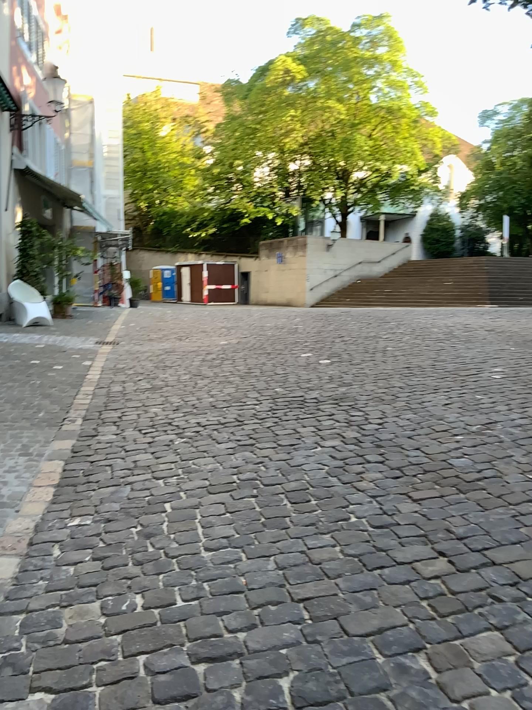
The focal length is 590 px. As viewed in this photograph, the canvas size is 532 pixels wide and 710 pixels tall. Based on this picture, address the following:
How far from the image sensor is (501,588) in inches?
93.6

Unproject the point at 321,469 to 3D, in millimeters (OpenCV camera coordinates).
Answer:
(361, 775, 3758)

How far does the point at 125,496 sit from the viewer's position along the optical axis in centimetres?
336

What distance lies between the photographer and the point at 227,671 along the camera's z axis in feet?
6.30

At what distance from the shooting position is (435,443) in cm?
419

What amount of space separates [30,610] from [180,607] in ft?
1.91

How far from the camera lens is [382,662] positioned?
1.95 meters

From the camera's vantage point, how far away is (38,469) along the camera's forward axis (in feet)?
12.6

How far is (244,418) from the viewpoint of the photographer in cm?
489

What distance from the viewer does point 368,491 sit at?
3.40m

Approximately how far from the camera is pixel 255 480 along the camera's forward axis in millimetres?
3588

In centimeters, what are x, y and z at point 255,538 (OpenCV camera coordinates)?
(-5, 92, 284)

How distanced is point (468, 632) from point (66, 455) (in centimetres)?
292

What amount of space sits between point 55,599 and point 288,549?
1.02 meters

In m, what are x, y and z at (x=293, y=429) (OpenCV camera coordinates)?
(0.22, 0.64, 4.57)

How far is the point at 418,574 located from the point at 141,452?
2.25m

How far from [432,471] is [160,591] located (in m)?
1.96
